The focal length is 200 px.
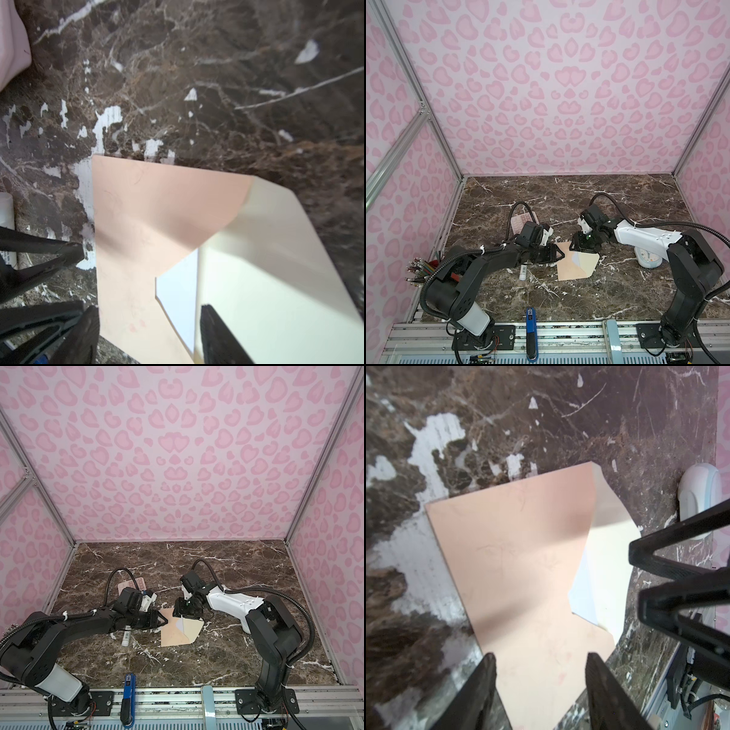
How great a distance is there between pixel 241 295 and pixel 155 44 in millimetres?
145

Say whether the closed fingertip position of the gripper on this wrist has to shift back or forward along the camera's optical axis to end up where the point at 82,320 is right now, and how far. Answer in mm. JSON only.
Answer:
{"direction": "back", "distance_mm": 21}

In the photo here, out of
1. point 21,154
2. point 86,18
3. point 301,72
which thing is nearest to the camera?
point 301,72

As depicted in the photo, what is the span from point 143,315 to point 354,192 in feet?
0.492

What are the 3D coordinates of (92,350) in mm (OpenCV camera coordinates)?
(-34, 60, 73)

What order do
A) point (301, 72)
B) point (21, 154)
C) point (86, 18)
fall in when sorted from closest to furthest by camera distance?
point (301, 72), point (86, 18), point (21, 154)

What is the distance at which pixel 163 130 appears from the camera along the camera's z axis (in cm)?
12.6

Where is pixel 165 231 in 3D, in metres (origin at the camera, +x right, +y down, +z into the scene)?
(-0.012, 0.030, 0.135)

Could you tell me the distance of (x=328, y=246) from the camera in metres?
0.110

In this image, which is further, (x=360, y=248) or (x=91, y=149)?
(x=91, y=149)

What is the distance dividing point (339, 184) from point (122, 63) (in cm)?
13.1

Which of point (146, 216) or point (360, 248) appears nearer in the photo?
point (360, 248)

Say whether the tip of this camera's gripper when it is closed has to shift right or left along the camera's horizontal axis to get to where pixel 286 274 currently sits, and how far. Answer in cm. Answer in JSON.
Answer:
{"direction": "right", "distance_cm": 6.9}

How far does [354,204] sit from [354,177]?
0.011 meters

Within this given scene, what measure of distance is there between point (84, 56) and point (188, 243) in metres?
0.138

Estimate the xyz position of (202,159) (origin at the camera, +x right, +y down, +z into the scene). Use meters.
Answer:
(0.011, -0.012, 0.122)

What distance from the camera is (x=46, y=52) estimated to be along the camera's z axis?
14.3 cm

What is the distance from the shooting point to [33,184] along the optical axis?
179mm

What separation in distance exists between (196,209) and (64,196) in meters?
0.121

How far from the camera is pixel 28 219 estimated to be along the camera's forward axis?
0.193 metres

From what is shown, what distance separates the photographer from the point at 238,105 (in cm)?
11.0

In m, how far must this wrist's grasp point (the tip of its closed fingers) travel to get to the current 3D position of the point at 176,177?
0.064

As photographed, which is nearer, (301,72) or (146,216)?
(301,72)

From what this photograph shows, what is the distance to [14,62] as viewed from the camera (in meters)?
0.132

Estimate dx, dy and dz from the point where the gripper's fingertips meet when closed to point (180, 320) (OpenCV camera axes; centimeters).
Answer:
(1.5, 4.0, 5.2)

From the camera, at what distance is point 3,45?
0.124 m

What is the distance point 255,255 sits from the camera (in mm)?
118
